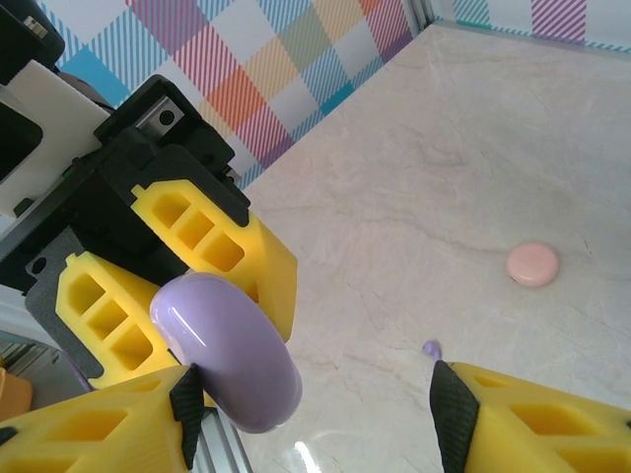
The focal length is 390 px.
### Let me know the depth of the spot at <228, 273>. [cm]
About 11.5 centimetres.

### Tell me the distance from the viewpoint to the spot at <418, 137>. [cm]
About 61.8 centimetres.

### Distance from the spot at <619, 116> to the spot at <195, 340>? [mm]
About 584 millimetres.

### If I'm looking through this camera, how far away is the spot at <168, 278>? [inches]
About 6.3 inches.

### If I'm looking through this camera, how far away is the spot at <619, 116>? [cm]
About 47.2 centimetres.

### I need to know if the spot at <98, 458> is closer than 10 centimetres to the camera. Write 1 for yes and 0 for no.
1

